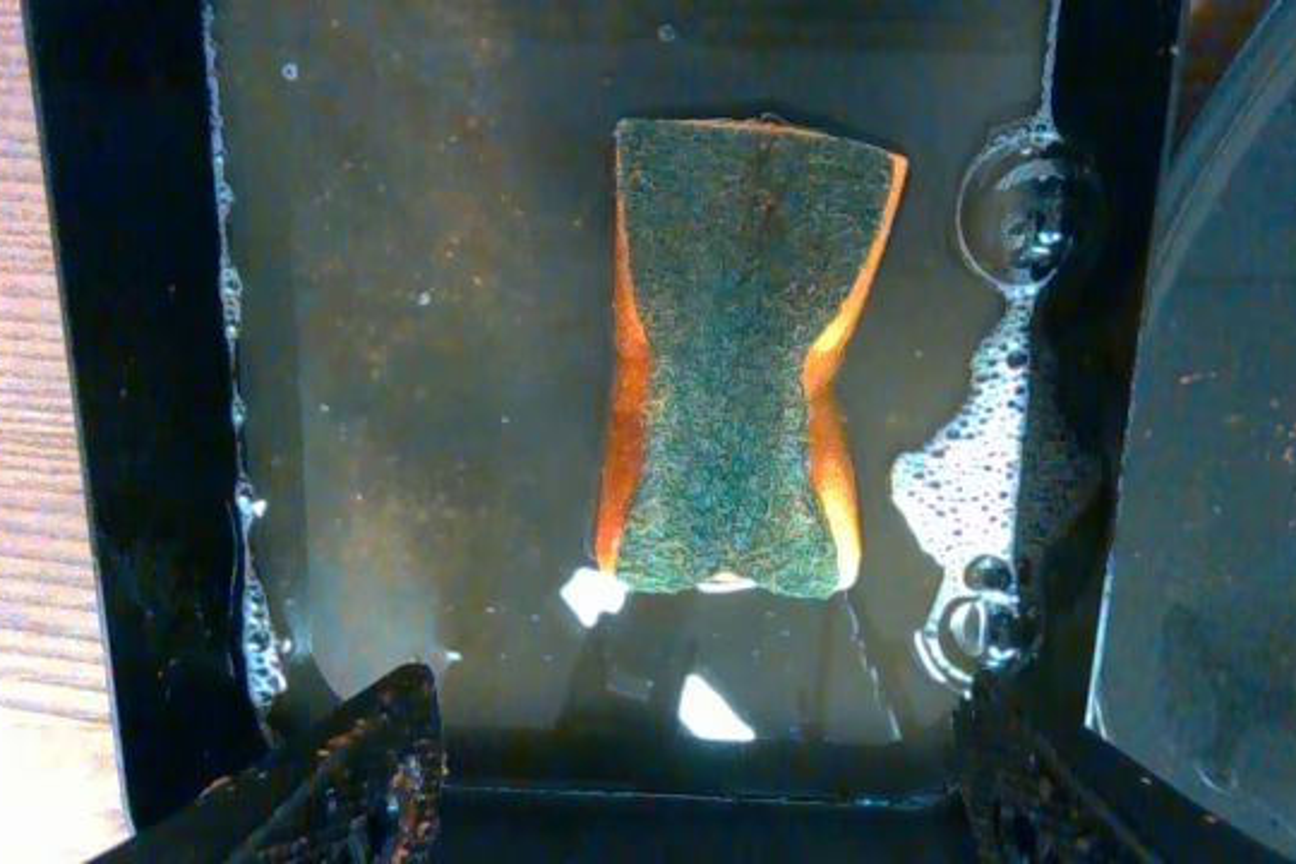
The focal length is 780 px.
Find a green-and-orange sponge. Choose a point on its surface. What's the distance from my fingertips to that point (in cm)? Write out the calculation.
Where the fingertips would meet: pixel (692, 709), depth ≈ 9.5 cm
Green-and-orange sponge: pixel (730, 361), depth ≈ 14.2 cm
Forward = object depth − fingertip depth = 14.2 − 9.5 = 4.7 cm
Right of the fingertips ≈ 0.7 cm
Down from the fingertips ≈ -4.7 cm
Total distance = √(forward² + right² + down²) = √(4.7² + 0.7² + (-4.7)²) = 6.7 cm
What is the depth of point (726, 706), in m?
0.184
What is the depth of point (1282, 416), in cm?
16.8
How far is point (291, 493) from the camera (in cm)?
17.7
